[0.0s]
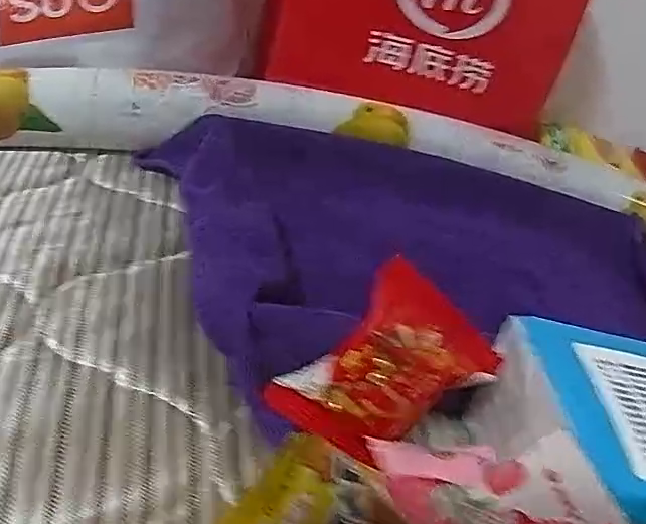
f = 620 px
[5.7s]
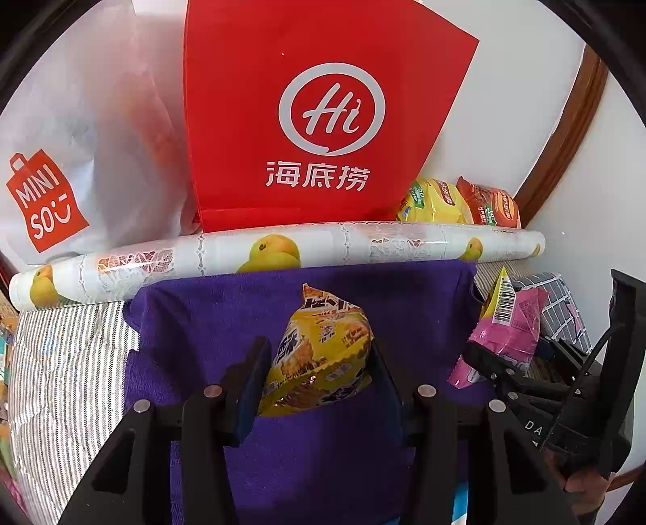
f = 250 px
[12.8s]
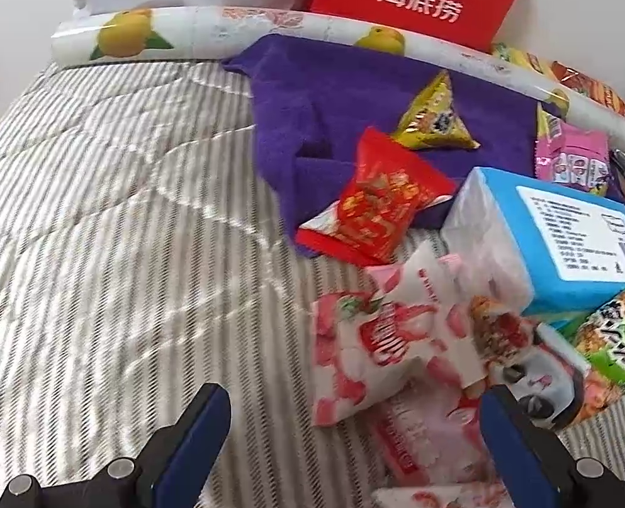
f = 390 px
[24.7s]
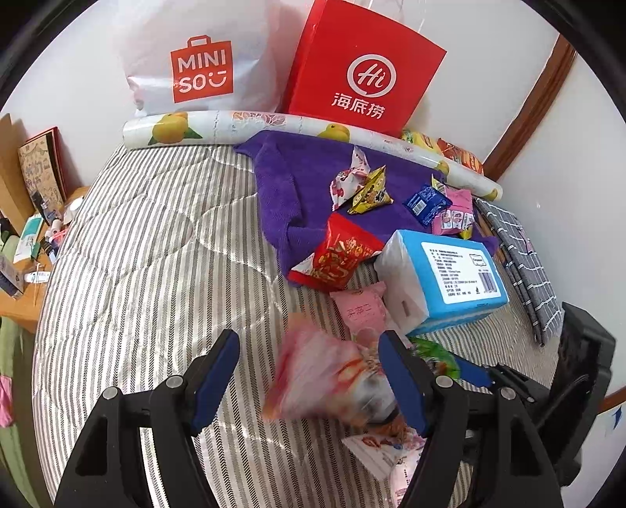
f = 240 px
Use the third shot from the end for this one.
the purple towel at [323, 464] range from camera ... 5.8 inches
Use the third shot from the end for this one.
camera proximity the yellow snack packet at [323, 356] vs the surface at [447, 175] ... the yellow snack packet at [323, 356]
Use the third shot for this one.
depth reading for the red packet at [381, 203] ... 7.3 inches
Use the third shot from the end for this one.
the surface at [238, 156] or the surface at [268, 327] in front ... the surface at [238, 156]
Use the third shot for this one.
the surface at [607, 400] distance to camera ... 4.4 inches
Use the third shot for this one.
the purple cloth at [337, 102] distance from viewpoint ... 12.5 inches
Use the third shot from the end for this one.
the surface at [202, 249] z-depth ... 7.0 inches
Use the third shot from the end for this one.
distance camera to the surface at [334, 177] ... 8.5 inches
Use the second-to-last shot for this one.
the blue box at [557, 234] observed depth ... 6.9 inches
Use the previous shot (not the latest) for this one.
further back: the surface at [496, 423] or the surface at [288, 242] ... the surface at [288, 242]
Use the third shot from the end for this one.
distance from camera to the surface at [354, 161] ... 8.0 inches
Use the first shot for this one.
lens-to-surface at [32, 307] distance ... 9.9 inches
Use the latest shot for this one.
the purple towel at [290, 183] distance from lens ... 9.4 inches
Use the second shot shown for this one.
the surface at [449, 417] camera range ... 2.3 inches
